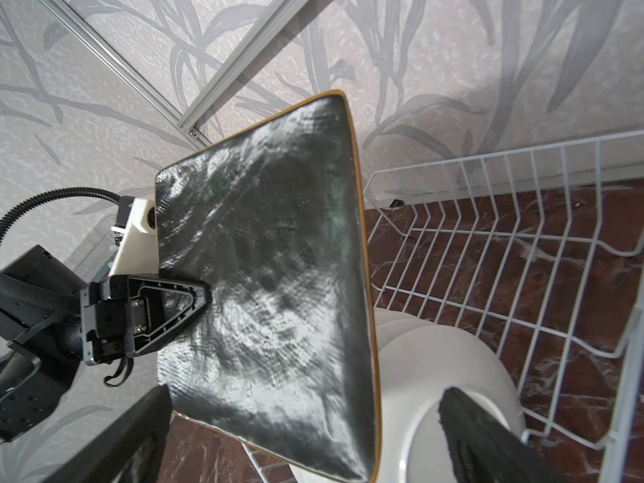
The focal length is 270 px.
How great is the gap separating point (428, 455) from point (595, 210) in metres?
0.350

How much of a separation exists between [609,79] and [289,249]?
1.353 feet

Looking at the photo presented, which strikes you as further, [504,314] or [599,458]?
[504,314]

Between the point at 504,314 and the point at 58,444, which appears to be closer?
the point at 504,314

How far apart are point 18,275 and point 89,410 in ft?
1.972

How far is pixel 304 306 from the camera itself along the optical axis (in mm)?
173

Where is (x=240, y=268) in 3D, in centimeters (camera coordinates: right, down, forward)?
(-6.2, 1.9, 19.9)

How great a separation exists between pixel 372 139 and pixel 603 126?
1.009ft

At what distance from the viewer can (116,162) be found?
2.127 feet

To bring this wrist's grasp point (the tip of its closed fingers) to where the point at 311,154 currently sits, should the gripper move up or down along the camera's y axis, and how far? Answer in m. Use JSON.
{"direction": "up", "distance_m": 0.101}

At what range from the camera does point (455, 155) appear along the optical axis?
0.488m

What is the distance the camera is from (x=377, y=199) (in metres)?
0.669

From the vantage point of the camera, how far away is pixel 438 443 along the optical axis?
0.217 meters

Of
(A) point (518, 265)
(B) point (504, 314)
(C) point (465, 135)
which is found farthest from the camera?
(C) point (465, 135)

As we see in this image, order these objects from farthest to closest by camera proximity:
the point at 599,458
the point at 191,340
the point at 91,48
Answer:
the point at 91,48 > the point at 599,458 > the point at 191,340

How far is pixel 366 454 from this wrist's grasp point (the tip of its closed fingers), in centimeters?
8.2

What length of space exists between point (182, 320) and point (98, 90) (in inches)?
28.24

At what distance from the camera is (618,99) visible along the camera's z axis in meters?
0.342

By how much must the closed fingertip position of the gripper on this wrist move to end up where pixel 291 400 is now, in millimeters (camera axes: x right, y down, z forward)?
(-12, 45, 79)

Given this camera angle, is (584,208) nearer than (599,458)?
No

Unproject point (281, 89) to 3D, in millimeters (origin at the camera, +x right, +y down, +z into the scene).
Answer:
(-82, -277, 527)

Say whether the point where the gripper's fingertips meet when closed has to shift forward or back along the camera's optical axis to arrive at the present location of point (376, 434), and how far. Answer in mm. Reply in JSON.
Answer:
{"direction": "forward", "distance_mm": 51}

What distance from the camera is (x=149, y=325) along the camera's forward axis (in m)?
0.224

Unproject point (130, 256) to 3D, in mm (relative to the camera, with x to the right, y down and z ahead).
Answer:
(-184, 14, 246)

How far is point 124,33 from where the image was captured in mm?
567

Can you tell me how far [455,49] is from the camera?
0.365 m

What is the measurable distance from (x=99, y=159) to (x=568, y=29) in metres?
0.864
